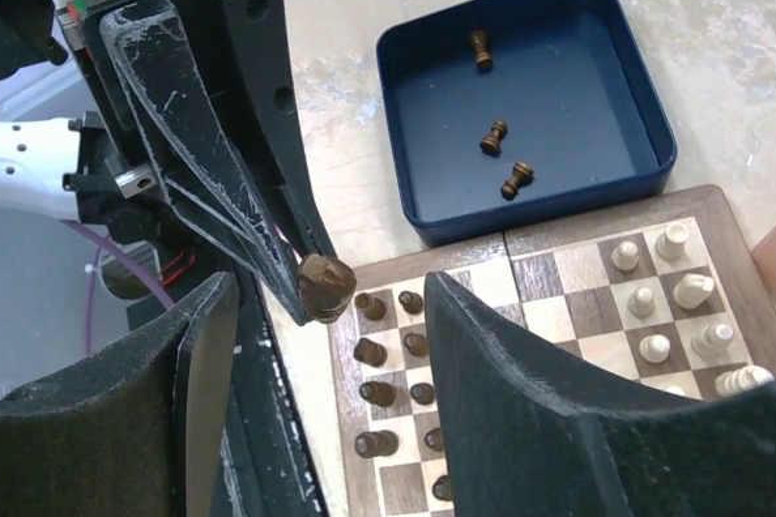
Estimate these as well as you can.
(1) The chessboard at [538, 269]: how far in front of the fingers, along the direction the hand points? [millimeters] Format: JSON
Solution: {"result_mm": 139}
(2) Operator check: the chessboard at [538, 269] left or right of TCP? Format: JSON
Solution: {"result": "right"}
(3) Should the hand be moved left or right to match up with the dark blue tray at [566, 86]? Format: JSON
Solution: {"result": "right"}
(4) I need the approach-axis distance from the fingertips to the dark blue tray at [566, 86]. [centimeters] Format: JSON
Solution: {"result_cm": 29.1}
